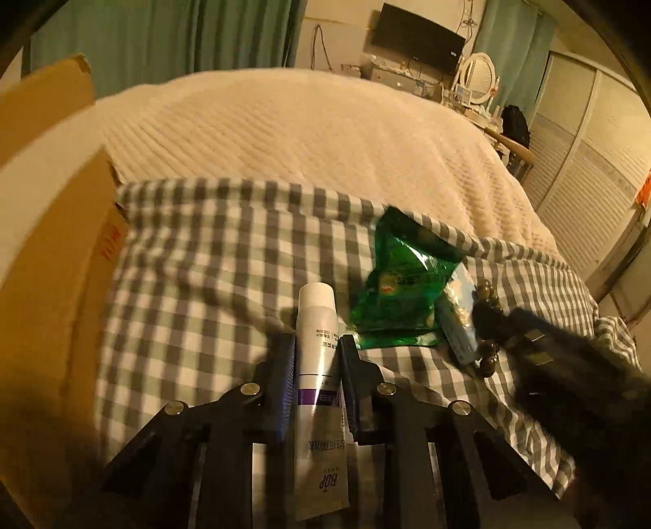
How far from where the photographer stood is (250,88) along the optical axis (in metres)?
0.234

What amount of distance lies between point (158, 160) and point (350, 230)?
18.9cm

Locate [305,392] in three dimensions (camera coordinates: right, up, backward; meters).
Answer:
(-0.005, -0.048, -0.097)

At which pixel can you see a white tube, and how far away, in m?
(316, 310), 0.121 m

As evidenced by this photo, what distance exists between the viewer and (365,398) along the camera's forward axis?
0.248 feet

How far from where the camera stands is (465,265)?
0.188m

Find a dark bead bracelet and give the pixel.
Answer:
(488, 367)

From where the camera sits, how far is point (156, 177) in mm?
174

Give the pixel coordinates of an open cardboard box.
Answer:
[49,243]

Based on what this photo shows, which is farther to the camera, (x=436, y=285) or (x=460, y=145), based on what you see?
(x=460, y=145)

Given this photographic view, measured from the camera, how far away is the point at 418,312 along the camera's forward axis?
0.440 ft

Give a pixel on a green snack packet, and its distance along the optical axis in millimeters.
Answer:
(400, 285), 128 millimeters

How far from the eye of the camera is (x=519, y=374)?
0.479 feet

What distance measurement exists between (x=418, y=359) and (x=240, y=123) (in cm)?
25.7

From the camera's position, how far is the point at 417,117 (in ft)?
1.004

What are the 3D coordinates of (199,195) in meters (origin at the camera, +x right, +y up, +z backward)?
(-0.087, 0.062, -0.166)

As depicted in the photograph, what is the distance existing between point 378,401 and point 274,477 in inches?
2.62

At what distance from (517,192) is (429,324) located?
0.362 metres

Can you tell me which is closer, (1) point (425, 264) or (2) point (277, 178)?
(1) point (425, 264)

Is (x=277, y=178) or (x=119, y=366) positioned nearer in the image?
(x=119, y=366)

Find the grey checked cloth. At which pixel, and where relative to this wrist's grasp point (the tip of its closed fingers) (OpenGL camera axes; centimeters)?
(202, 264), offset (-7.0, 4.3, -1.4)

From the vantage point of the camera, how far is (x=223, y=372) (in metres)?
0.114
